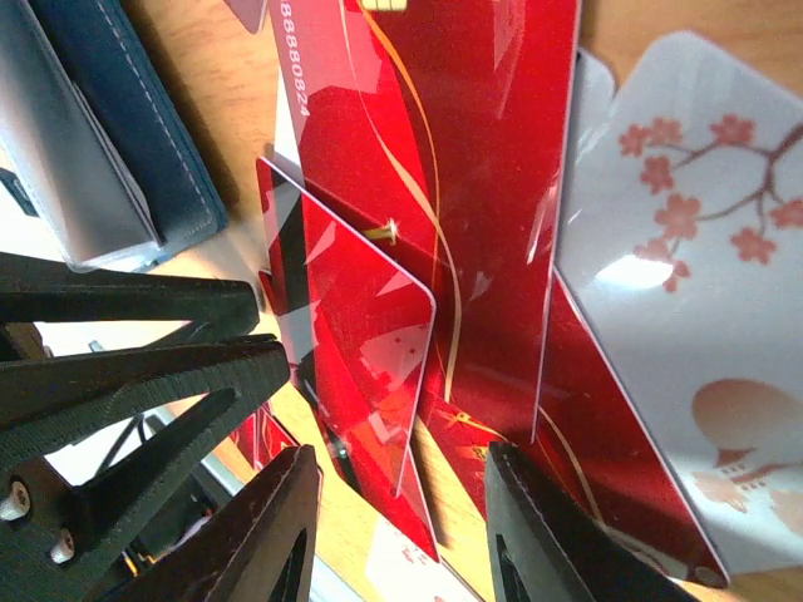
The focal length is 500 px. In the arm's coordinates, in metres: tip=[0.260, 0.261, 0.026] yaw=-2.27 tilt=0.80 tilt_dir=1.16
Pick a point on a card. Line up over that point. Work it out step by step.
Card: at (681, 251)
Spot straight below the gripper: (452, 427)
Gap right in the picture: about 0.028 m
Gap up in the picture: about 0.055 m
Picture right, in the arm's axes = (cos(yaw), sin(yaw)) = (cos(-2.27), sin(-2.27)) = (-0.644, -0.765)
Picture up, in the arm's axes = (-sin(yaw), cos(yaw)) = (0.765, -0.644)
Move = gap right * picture right + gap up * picture up = 0.028 * (-0.644, -0.765) + 0.055 * (0.765, -0.644) = (0.024, -0.057) m
Target = tip + move = (0.260, 0.261) + (0.024, -0.057) = (0.284, 0.204) m
Distance to move = sqrt(0.024^2 + (-0.057)^2) = 0.062 m
Lined up already (within 0.02 m)? 0.062 >= 0.02, so no
